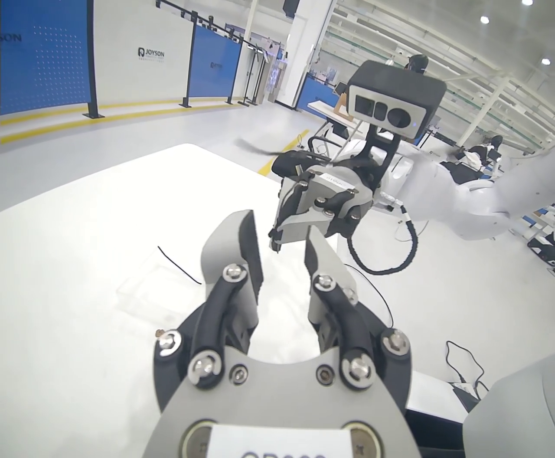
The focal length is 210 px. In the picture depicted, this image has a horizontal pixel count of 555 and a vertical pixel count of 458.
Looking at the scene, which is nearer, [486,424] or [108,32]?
[486,424]

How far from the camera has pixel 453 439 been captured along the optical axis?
0.387 meters

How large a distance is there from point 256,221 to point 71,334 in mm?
378

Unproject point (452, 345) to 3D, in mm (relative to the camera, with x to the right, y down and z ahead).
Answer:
(1161, 797, 1341)

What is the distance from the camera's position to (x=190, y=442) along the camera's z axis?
0.144ft

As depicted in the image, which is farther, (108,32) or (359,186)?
(108,32)

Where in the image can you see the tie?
[260,150]

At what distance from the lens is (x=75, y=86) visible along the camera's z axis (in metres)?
1.659

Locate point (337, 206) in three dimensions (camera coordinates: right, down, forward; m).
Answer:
(0.044, -0.019, 0.168)

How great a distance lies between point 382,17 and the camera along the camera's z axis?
395.3 cm

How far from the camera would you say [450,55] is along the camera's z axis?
3.848 metres

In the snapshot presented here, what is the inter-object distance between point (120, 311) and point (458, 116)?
6.272 meters

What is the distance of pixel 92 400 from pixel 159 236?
10.08 inches

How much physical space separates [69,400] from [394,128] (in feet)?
1.316

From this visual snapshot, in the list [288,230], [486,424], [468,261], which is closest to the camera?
[288,230]

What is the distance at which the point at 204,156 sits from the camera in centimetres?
69.6

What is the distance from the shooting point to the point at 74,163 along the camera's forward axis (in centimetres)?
143.7

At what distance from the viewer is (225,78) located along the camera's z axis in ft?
12.031
